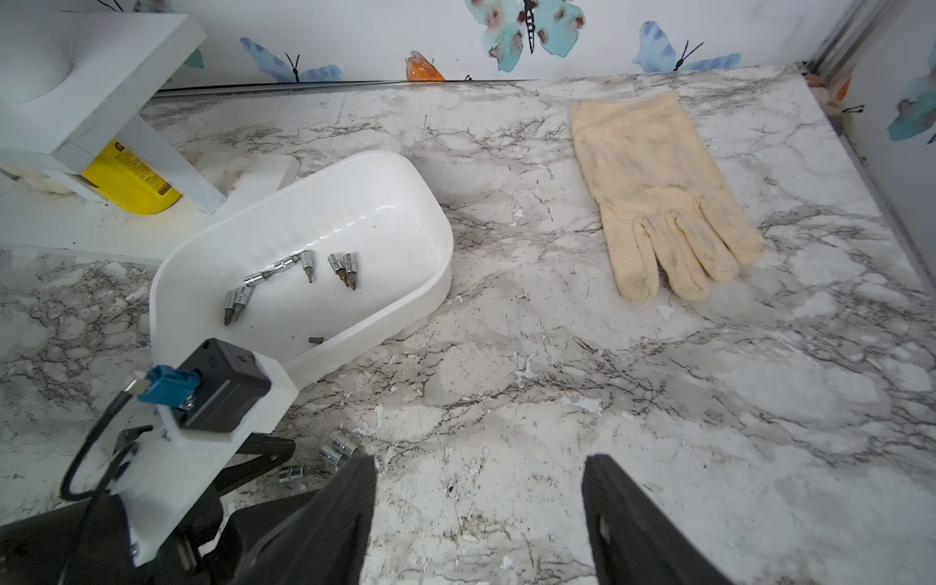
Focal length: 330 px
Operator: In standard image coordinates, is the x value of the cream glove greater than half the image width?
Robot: yes
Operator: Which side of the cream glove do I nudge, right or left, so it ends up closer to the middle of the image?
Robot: right
